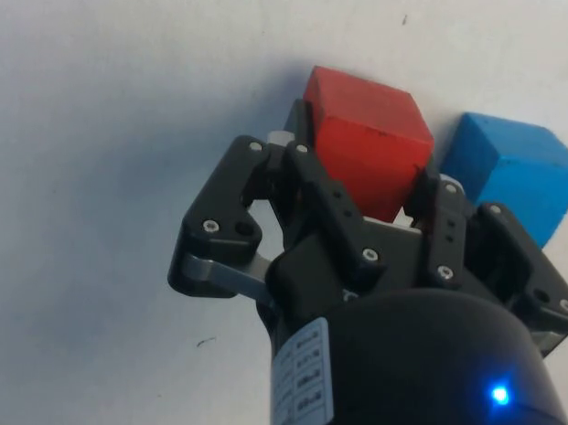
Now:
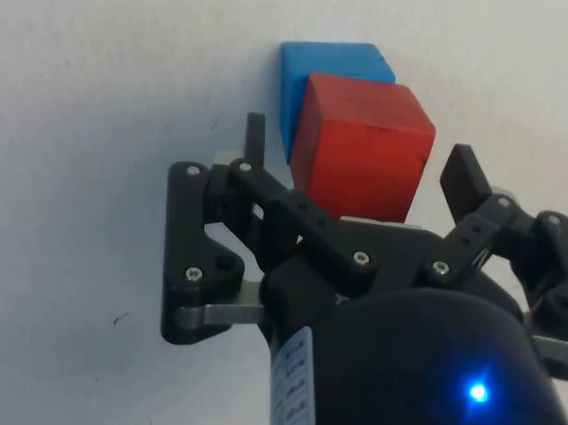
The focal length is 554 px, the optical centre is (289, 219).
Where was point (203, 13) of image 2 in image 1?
[402, 71]
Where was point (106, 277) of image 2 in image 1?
[207, 300]
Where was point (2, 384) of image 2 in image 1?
[59, 388]
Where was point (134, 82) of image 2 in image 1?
hidden
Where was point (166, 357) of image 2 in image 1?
[234, 385]
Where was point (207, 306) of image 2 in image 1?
moved
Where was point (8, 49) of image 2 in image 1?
[200, 71]
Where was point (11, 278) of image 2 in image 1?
[112, 287]
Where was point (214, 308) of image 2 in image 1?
moved
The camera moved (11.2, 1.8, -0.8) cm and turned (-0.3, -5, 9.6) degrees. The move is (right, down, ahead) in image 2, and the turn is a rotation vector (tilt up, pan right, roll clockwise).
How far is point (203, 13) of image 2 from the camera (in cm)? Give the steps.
Same point in image 1: (402, 71)
Lens distortion: small
Corrected for the turn = (402, 71) rotated by (0.3, 5, -9.6) degrees = (426, 44)
Shift in x = 426 - 203 = 223 px
Pixels from centre = 426 - 289 = 137 px
Depth = (focal length · move right - pixels from centre · move ahead) / shift = (554 · 11.2 - 137 · (-0.8)) / 223 = (6204.8 - (-109.6)) / 223 = 6314.4 / 223 = 28.3 cm
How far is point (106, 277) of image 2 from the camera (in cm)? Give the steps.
Same point in image 1: (207, 300)
Lens distortion: small
Corrected for the turn = (207, 300) rotated by (0.3, 5, -9.6) degrees = (270, 305)
Shift in x = 270 - 106 = 164 px
Pixels from centre = 270 - 289 = -19 px
Depth = (focal length · move right - pixels from centre · move ahead) / shift = (554 · 11.2 - (-19) · (-0.8)) / 164 = (6204.8 - 15.2) / 164 = 6189.6 / 164 = 37.7 cm
